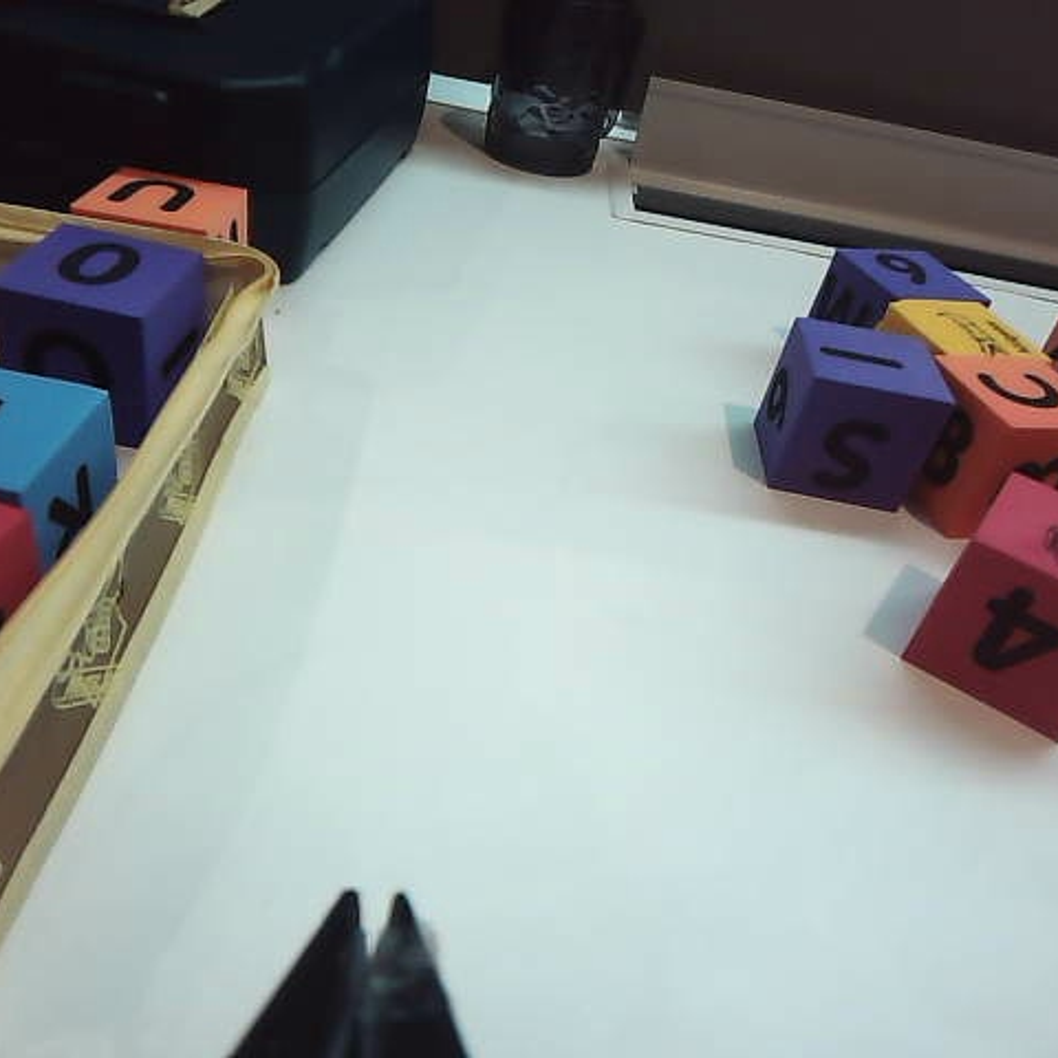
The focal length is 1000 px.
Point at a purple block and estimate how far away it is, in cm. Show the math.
Position in the image: (858, 406)
Edges: (766, 397), (939, 431)
Apparent size = √((939 - 766)² + (431 - 397)²) = 176 px
Actual size ≈ 6.6 cm
Depth = focal length · actual size / apparent size = 1000 · 6.6 / 176 = 37.5 cm
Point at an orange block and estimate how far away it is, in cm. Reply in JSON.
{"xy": [137, 197], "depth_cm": 37.7}
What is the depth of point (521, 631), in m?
0.302
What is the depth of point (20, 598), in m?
0.237
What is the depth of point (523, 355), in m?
0.439
